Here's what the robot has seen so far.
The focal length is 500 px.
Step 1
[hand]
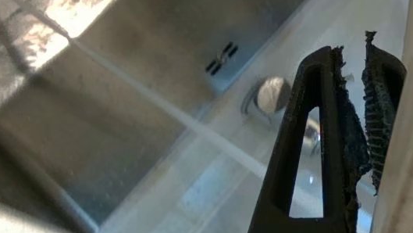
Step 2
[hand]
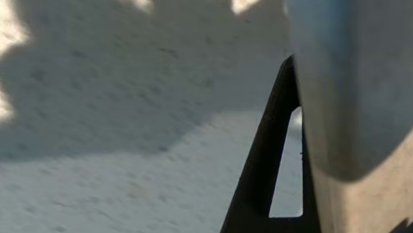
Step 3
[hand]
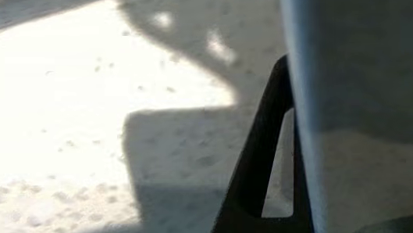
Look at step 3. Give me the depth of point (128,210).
16.6 cm.

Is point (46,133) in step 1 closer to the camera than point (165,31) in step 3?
No.

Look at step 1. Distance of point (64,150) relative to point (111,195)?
7.6 cm.

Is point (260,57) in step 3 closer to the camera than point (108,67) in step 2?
Yes.

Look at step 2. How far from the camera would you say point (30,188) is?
19.7 cm.

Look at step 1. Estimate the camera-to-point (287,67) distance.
67.8 cm.

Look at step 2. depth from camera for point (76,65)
17.8 cm.

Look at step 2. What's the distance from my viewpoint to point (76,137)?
19.2 cm.

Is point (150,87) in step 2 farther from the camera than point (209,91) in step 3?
Yes.

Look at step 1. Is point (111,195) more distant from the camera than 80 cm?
No.

